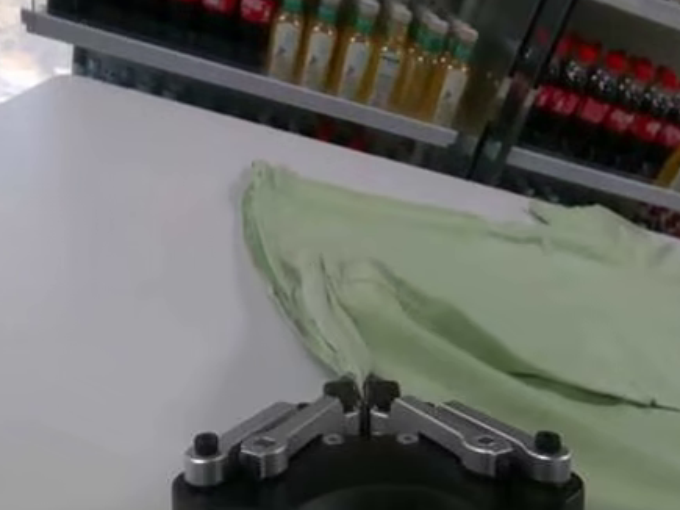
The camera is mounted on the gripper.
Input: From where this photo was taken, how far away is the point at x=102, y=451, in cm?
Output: The point at x=102, y=451 sits about 18.1 centimeters away.
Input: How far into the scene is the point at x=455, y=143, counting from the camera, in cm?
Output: I'd estimate 108.7 centimeters.
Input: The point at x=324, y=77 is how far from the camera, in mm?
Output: That's 1025 millimeters.
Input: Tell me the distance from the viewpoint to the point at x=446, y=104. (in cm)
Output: About 105.4 centimeters from the camera.
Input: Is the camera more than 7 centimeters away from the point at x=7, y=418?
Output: Yes.
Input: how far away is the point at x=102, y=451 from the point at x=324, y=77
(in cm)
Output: It comes to 94.6 centimeters.
